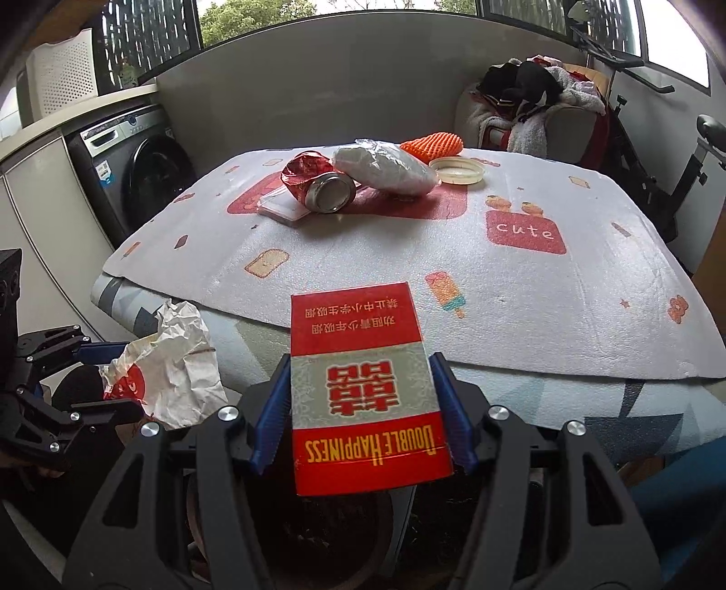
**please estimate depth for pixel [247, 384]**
19.4 cm.

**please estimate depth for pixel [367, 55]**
88.0 cm.

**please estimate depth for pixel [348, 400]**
9.5 cm.

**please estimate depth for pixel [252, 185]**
48.7 cm.

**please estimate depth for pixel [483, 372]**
16.8 cm.

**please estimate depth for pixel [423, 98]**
105.0 cm.

